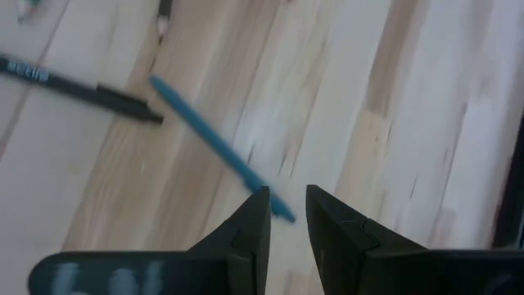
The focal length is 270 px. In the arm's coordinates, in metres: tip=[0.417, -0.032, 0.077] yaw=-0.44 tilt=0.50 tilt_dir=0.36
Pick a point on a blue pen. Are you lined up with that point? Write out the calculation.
Blue pen: pixel (254, 183)
Going straight down, the gripper lands at: (235, 172)
Gap right in the image ≈ 0.015 m
Gap up in the image ≈ -0.008 m
Image right, in the arm's axes = (cos(yaw), sin(yaw)) = (cos(-0.44), sin(-0.44)) = (0.905, -0.426)
Image up, in the arm's axes = (-sin(yaw), cos(yaw)) = (0.426, 0.905)
Move = gap right × image right + gap up × image up = 0.015 × (0.905, -0.426) + (-0.008) × (0.426, 0.905) = (0.010, -0.014) m
Goal = tip + move = (0.417, -0.032) + (0.010, -0.014) = (0.427, -0.046) m
Distance to move = √(0.010² + (-0.014)²) = 0.017 m
Lined up (within 0.02 m)? 0.017 < 0.02, so yes
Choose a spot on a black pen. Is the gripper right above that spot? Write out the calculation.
Black pen: pixel (102, 97)
Going straight down, the gripper lands at: (235, 172)
Gap right in the image ≈ -0.083 m
Gap up in the image ≈ 0.048 m
Image right, in the arm's axes = (cos(yaw), sin(yaw)) = (cos(-0.44), sin(-0.44)) = (0.905, -0.426)
Image up, in the arm's axes = (-sin(yaw), cos(yaw)) = (0.426, 0.905)
Move = gap right × image right + gap up × image up = -0.083 × (0.905, -0.426) + 0.048 × (0.426, 0.905) = (-0.055, 0.079) m
Goal = tip + move = (0.417, -0.032) + (-0.055, 0.079) = (0.362, 0.047) m
Distance to move = √((-0.055)² + 0.079²) = 0.096 m
Lined up (within 0.02 m)? 0.096 ≥ 0.02, so no
